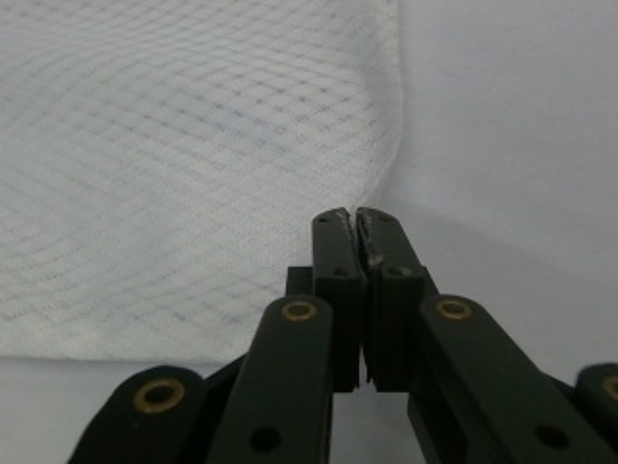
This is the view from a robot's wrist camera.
I wonder if the point at (344, 432) is further away from the camera than the point at (437, 41).
=> nope
What's nearer the camera in this picture, the point at (319, 333) or the point at (8, 376)?
=> the point at (319, 333)
Could you estimate how far the point at (37, 254) is from the camera?
=> ~15.8 cm
Determine the distance from the point at (437, 41) to the point at (190, 232).
=> ~11.3 cm
please estimate depth for the point at (190, 232)
=> ~14.7 cm
